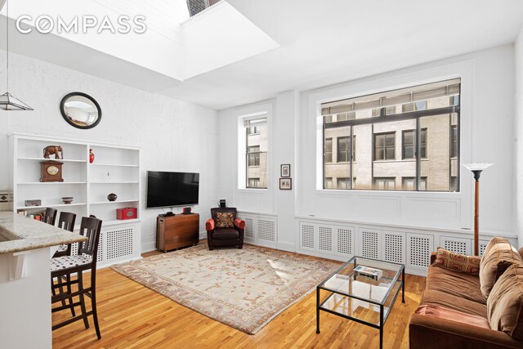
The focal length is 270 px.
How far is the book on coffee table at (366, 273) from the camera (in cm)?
288.5
